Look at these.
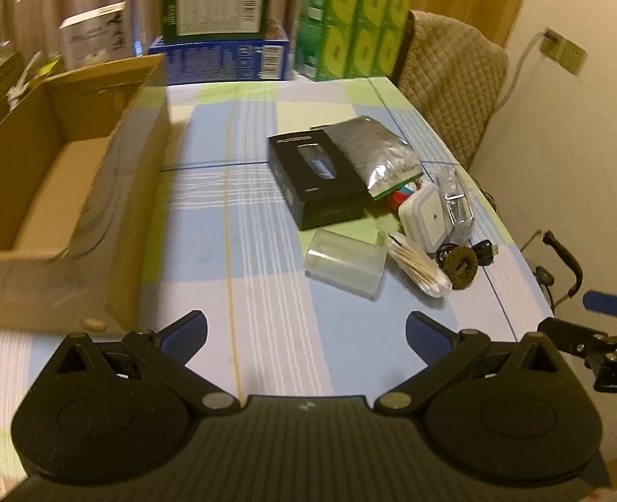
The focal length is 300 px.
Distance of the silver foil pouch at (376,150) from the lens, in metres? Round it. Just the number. 0.35
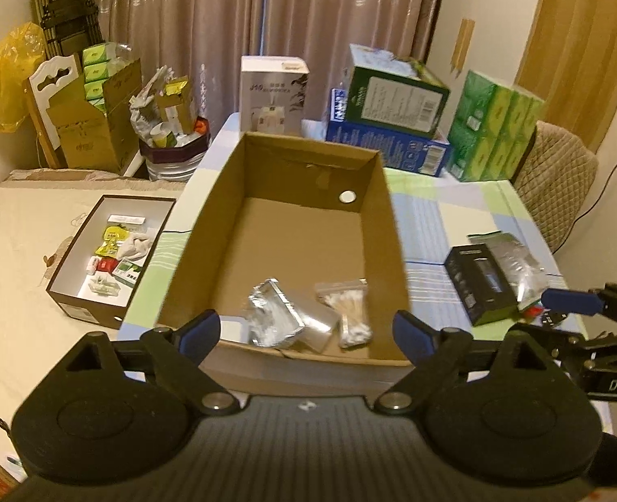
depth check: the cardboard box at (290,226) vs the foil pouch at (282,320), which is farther cardboard box
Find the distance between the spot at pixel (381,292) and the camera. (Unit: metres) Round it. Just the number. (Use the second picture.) 0.35
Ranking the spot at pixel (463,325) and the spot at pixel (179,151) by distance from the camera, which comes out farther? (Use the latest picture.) spot at pixel (179,151)
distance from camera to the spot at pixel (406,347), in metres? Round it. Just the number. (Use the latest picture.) 0.13
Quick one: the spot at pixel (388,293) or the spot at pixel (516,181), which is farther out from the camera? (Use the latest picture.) spot at pixel (516,181)
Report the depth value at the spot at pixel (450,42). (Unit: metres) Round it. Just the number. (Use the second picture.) 0.96
